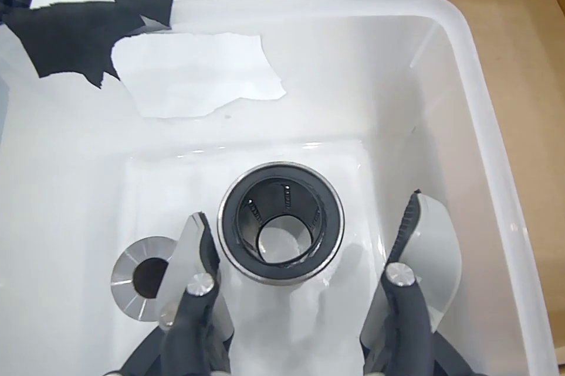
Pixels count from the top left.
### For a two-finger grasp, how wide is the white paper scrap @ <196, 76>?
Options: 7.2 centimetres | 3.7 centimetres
7.2 centimetres

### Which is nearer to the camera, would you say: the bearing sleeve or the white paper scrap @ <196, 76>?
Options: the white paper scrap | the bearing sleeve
the white paper scrap

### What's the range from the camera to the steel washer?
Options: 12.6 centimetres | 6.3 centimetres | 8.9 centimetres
12.6 centimetres

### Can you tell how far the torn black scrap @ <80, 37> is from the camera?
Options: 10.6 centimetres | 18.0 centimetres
10.6 centimetres

